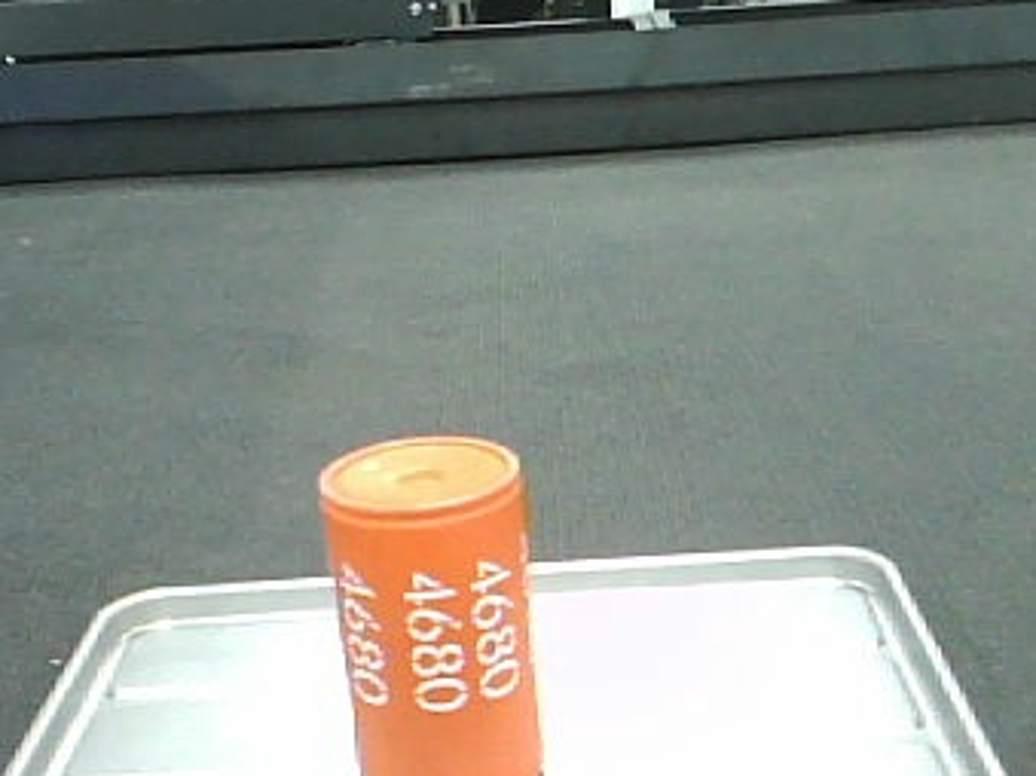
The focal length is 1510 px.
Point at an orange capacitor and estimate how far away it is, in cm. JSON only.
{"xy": [429, 508], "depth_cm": 33.2}
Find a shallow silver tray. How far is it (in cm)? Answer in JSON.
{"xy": [768, 698], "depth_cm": 40.0}
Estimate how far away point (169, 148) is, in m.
1.044
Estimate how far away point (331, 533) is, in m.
0.344
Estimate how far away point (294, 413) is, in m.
0.621
